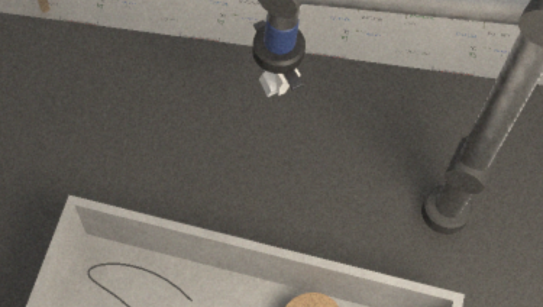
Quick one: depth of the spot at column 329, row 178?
That's 1.45 m.

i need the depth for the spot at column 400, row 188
Around 1.45 m.

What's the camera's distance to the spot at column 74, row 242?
About 1.33 m.

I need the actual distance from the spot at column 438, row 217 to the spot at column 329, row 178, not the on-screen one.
~0.19 m

